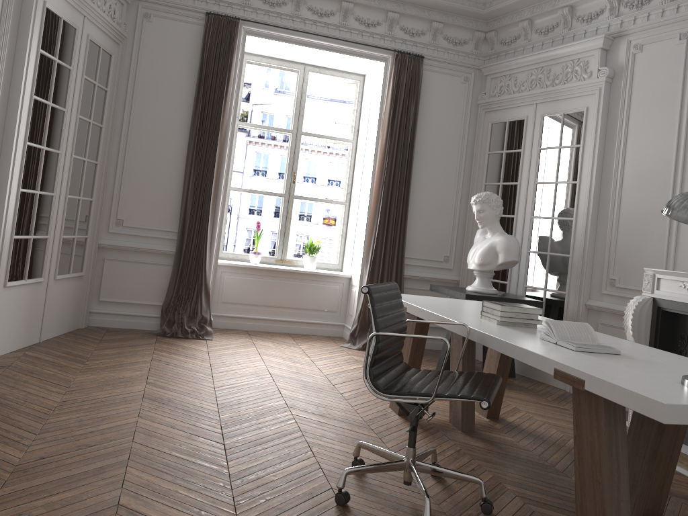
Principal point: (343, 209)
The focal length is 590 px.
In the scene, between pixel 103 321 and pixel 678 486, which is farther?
pixel 103 321

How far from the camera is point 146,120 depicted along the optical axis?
573cm

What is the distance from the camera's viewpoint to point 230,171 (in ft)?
21.6

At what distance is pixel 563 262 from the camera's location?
5368mm

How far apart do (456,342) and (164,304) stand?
3017 millimetres

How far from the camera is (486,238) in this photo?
212 inches

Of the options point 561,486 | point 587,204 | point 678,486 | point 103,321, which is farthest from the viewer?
point 103,321

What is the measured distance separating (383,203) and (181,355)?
8.33 feet

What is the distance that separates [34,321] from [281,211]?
2954mm

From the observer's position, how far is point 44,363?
411 centimetres

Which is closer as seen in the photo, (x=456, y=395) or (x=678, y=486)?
(x=456, y=395)

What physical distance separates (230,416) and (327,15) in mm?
4227

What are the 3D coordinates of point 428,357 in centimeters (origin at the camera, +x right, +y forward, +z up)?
(84, 595, -148)

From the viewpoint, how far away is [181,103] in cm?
581

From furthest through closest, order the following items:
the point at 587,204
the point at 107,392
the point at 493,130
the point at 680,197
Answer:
the point at 493,130 > the point at 587,204 > the point at 107,392 > the point at 680,197

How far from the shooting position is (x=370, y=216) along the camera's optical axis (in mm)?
6192

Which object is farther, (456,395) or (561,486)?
(561,486)

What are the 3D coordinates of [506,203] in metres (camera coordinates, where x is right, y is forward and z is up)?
(1.65, 6.05, 0.06)

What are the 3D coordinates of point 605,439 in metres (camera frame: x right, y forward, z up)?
(0.91, 2.06, -0.79)

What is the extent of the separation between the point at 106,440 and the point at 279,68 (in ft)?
16.0

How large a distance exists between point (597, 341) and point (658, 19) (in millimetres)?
3378

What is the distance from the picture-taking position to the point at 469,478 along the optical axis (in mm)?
2590

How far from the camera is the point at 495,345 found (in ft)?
8.75
